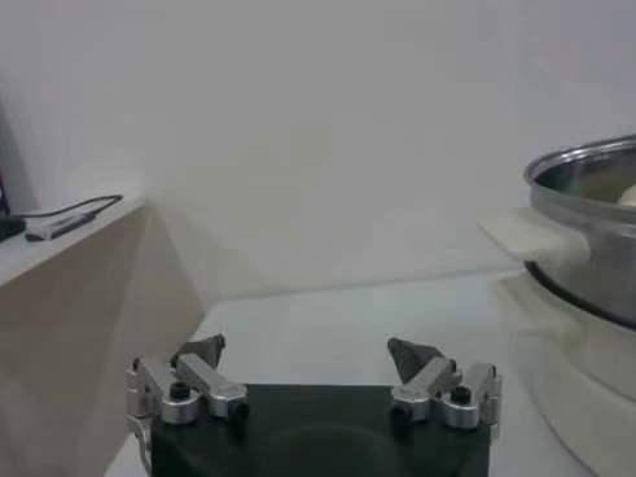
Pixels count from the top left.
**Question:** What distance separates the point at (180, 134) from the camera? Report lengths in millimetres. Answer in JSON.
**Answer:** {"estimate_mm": 678}

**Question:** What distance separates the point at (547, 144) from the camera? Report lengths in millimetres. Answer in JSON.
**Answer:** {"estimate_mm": 638}

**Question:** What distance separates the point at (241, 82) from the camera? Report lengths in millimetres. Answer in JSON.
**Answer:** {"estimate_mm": 647}

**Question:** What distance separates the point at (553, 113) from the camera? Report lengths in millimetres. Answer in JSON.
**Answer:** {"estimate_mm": 625}

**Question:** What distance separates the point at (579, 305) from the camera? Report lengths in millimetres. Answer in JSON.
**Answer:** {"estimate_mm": 298}

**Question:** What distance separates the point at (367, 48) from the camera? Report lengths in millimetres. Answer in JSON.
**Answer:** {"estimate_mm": 618}

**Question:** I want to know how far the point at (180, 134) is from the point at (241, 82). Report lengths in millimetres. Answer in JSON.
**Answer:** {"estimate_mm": 130}

